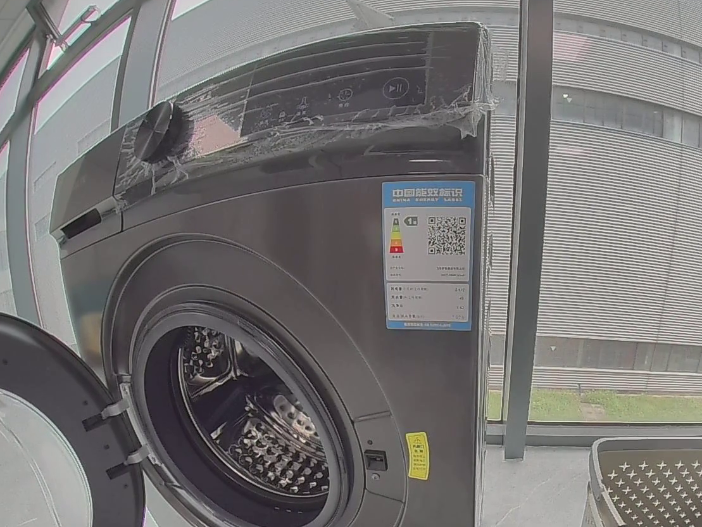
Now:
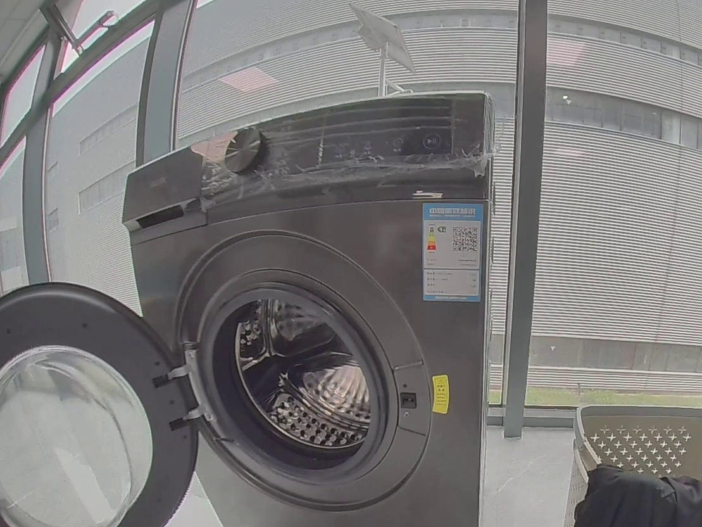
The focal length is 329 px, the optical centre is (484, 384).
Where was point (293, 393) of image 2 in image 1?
[263, 417]
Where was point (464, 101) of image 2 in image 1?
[446, 33]
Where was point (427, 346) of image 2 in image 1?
[395, 394]
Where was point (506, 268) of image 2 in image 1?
[507, 265]
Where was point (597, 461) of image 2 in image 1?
[617, 519]
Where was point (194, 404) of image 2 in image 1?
[135, 446]
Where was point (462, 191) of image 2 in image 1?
[441, 162]
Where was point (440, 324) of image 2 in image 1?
[413, 361]
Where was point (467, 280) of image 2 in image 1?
[451, 299]
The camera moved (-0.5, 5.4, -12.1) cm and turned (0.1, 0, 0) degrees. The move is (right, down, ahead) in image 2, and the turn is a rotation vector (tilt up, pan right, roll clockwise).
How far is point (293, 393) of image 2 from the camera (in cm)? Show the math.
Match in image 1: (263, 417)
Lens distortion: too large to triangulate
Depth ~ 73.6 cm
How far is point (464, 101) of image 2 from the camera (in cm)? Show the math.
Match in image 1: (446, 33)
Lens distortion: too large to triangulate
Depth ~ 28.1 cm
